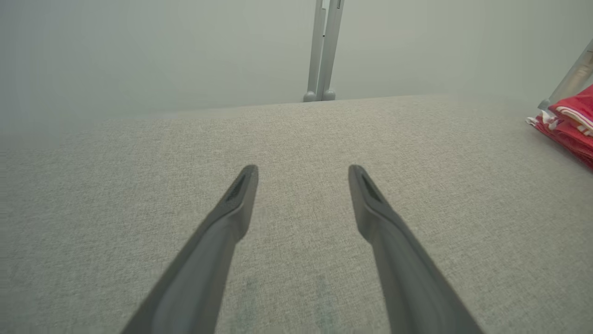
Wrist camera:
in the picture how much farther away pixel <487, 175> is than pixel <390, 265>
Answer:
Just about 0.191 meters.
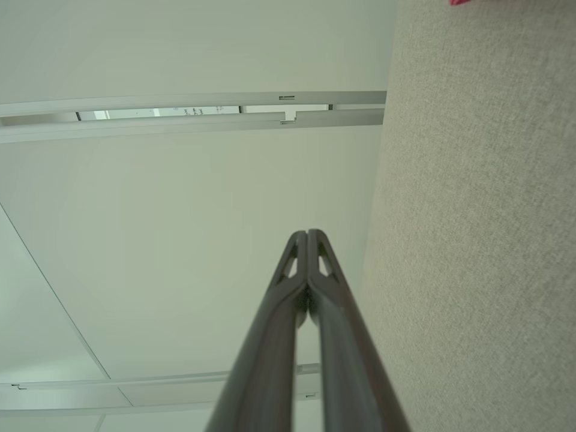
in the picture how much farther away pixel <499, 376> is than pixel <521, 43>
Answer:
Just about 0.029 meters.
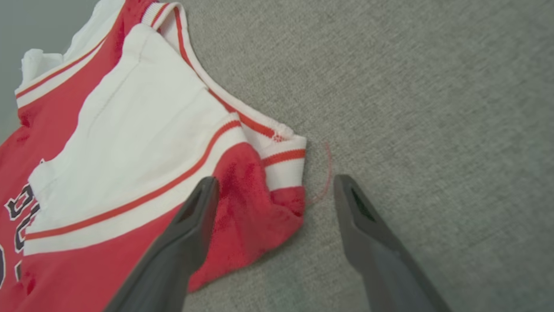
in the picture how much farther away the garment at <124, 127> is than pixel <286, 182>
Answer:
Just about 0.051 meters.
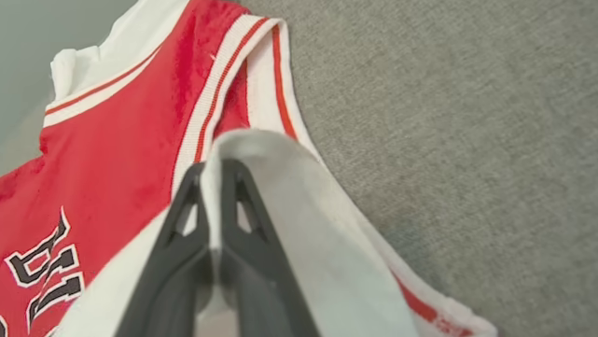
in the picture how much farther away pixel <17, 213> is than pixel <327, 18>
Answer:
Just about 0.071 meters.
